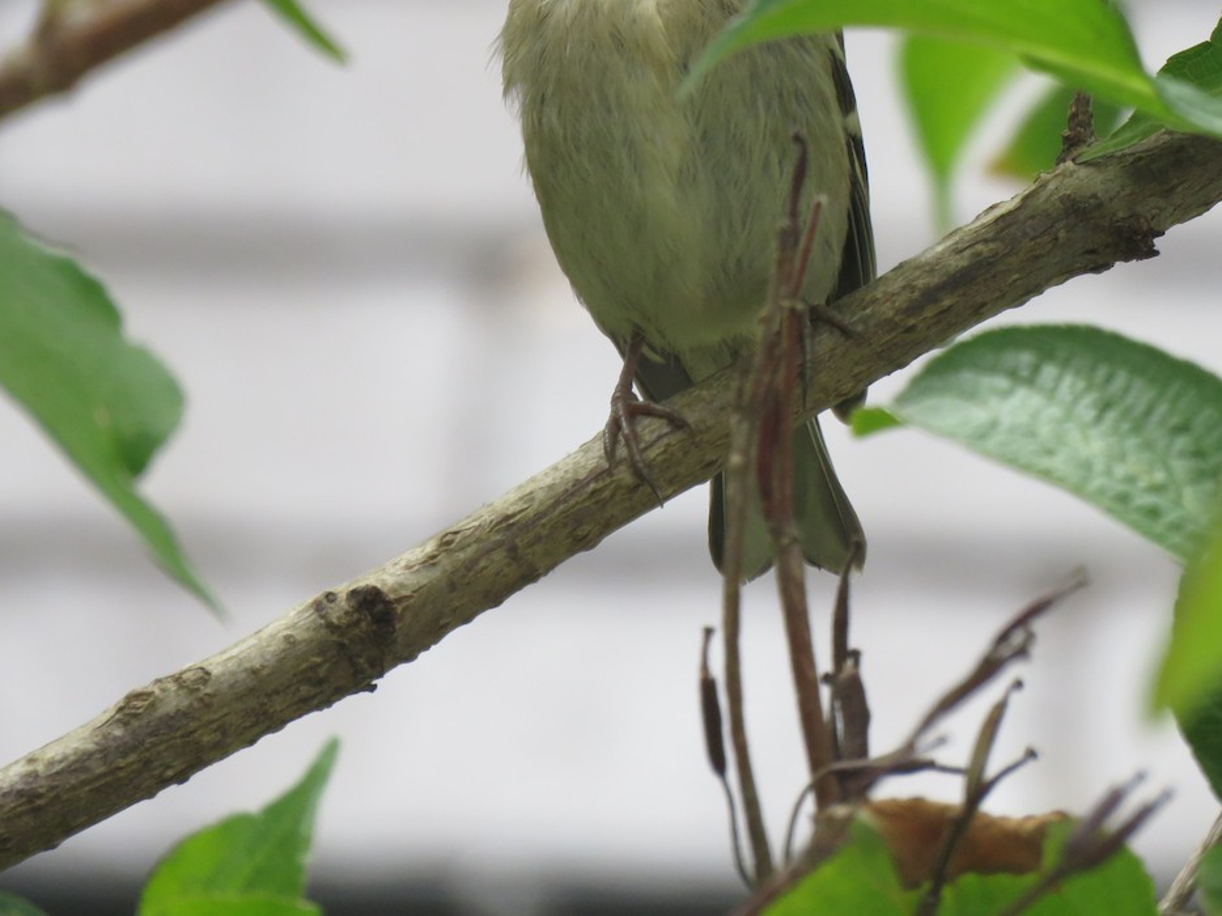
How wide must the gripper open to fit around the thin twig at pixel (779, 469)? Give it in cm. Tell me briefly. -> Looks like 0.6 cm.
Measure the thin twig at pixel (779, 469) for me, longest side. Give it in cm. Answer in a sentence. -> I make the thin twig at pixel (779, 469) about 10.4 cm.
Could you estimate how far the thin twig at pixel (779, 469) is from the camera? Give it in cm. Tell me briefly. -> Looks like 42.4 cm.
